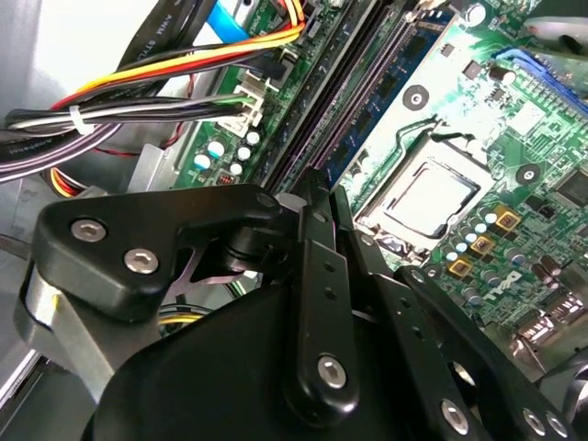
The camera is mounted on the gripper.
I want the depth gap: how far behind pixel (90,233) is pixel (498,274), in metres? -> 0.148 m
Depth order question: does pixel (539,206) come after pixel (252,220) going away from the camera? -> Yep
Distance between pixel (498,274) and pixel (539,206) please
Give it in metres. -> 0.050 m
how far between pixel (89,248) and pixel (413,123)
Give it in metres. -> 0.149 m
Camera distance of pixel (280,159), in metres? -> 0.170 m
